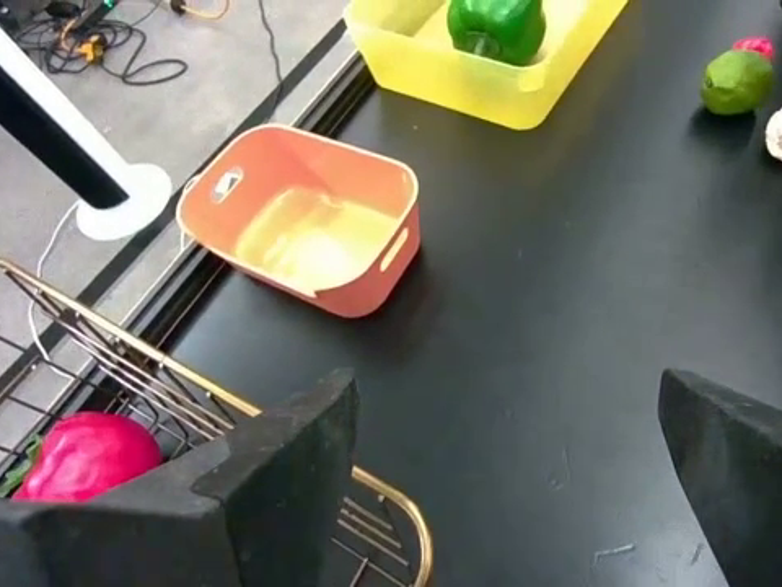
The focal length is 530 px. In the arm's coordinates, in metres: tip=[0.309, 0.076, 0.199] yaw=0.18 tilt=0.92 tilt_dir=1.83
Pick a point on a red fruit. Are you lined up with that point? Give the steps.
Red fruit: pixel (98, 449)
Where the gripper would land if lowered vertically: (525, 539)
Offset right in the picture ≈ -0.219 m
Offset up in the picture ≈ 0.040 m
Picture right, in the arm's axes = (cos(yaw), sin(yaw)) = (cos(0.18), sin(0.18)) = (0.984, 0.179)
Picture up, in the arm's axes = (-sin(yaw), cos(yaw)) = (-0.179, 0.984)
Move = offset right × picture right + offset up × picture up = -0.219 × (0.984, 0.179) + 0.040 × (-0.179, 0.984) = (-0.223, 0.000) m
Goal = tip + move = (0.309, 0.076) + (-0.223, 0.000) = (0.086, 0.076) m
Length of the move = √((-0.223)² + 0.000²) = 0.223 m
Lined up (within 0.02 m)? 0.223 ≥ 0.02, so no
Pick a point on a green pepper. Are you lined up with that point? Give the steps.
Green pepper: pixel (497, 26)
Where the gripper would land if lowered vertically: (525, 539)
Offset right in the picture ≈ 0.004 m
Offset up in the picture ≈ 0.361 m
Picture right, in the arm's axes = (cos(yaw), sin(yaw)) = (cos(0.18), sin(0.18)) = (0.984, 0.179)
Picture up, in the arm's axes = (-sin(yaw), cos(yaw)) = (-0.179, 0.984)
Move = offset right × picture right + offset up × picture up = 0.004 × (0.984, 0.179) + 0.361 × (-0.179, 0.984) = (-0.061, 0.356) m
Goal = tip + move = (0.309, 0.076) + (-0.061, 0.356) = (0.248, 0.432) m
Length of the move = √((-0.061)² + 0.356²) = 0.361 m
Lined up (within 0.02 m)? 0.361 ≥ 0.02, so no
